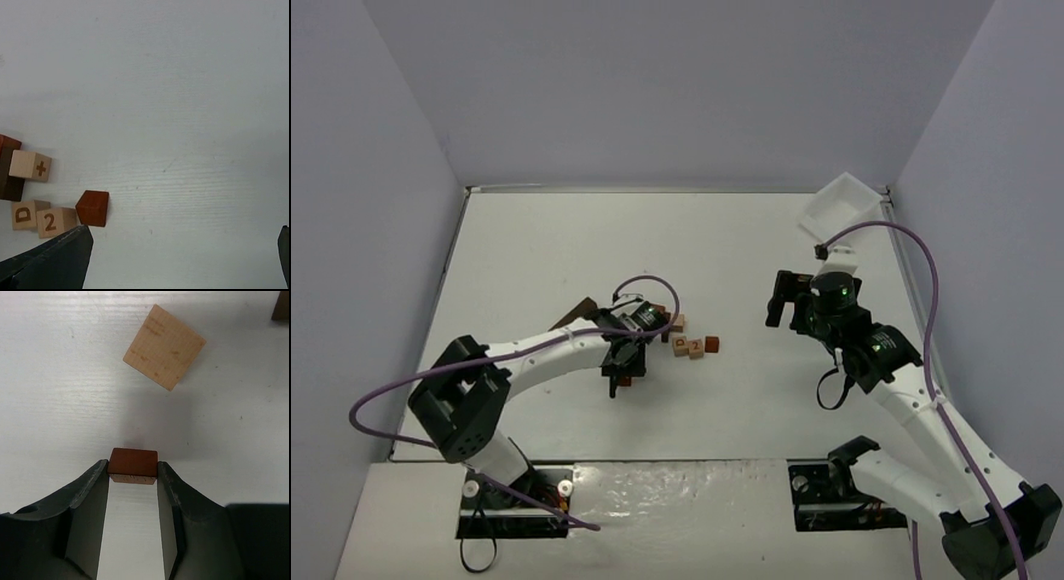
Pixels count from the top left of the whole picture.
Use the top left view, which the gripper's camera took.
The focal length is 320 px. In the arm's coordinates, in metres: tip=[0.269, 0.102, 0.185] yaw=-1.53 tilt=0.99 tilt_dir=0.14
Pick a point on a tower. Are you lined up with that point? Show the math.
Tower: at (10, 185)
Going straight down, the gripper lands at: (213, 231)
Error right in the image ≈ -0.226 m
Error up in the image ≈ 0.051 m
Image right, in the arm's axes = (cos(yaw), sin(yaw)) = (cos(-1.53), sin(-1.53)) = (0.041, -0.999)
Image up, in the arm's axes = (-sin(yaw), cos(yaw)) = (0.999, 0.041)
Move = error right × image right + error up × image up = -0.226 × (0.041, -0.999) + 0.051 × (0.999, 0.041) = (0.042, 0.228) m
New position = tip + move = (0.269, 0.102) + (0.042, 0.228) = (0.311, 0.330) m
Length of the move = √(0.042² + 0.228²) = 0.232 m
Lined up (within 0.02 m)? 0.232 ≥ 0.02, so no
